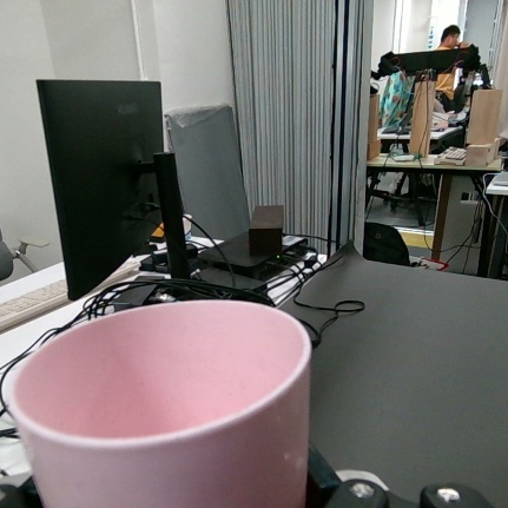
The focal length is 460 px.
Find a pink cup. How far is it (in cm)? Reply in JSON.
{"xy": [160, 415], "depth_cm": 13.6}
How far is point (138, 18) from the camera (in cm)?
198.7
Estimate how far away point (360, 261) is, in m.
1.181
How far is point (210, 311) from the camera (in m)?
0.131
